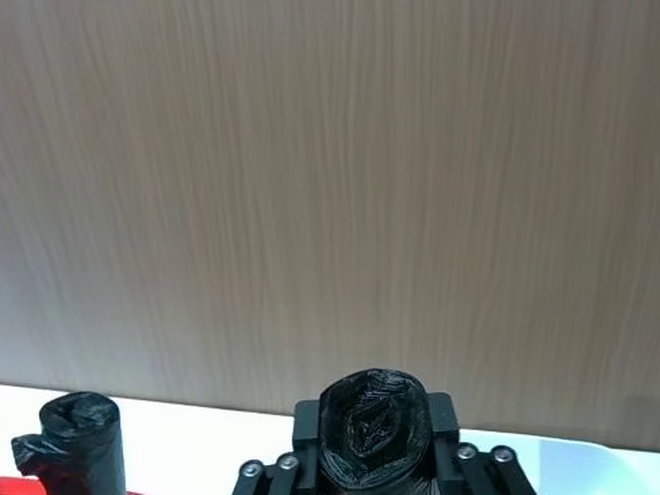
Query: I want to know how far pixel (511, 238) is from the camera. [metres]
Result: 0.391 metres
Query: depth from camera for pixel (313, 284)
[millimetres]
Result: 451 millimetres
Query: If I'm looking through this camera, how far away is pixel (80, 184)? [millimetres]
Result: 458 millimetres
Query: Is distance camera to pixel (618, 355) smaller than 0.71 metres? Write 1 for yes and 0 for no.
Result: 1
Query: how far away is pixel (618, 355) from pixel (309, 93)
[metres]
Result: 0.318 metres
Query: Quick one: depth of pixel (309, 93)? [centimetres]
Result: 37.8 centimetres
